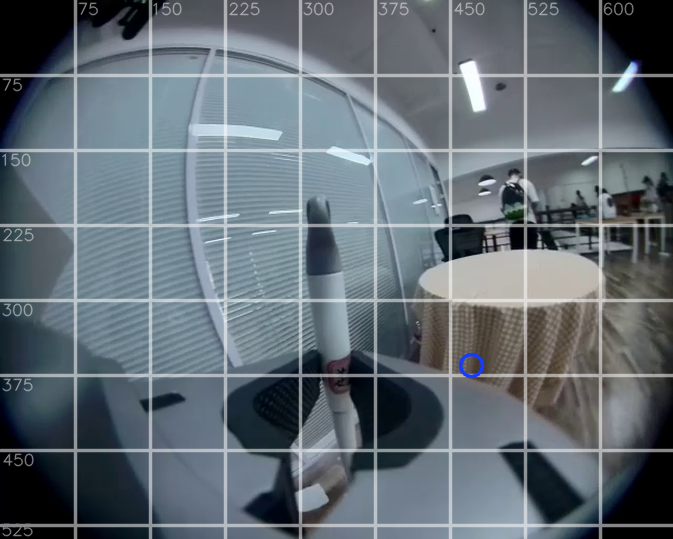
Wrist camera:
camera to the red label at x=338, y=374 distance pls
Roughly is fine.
4 in

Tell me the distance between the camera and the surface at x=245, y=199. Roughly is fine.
20 in

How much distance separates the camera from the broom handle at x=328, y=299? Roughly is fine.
4 in

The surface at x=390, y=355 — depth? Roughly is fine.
42 in

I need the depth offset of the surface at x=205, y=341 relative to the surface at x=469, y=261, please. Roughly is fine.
-21 in

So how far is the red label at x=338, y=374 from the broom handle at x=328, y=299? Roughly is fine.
2 in

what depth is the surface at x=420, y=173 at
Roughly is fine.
73 in

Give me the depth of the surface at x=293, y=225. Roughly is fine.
25 in

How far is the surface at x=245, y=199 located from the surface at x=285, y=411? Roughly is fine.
25 in

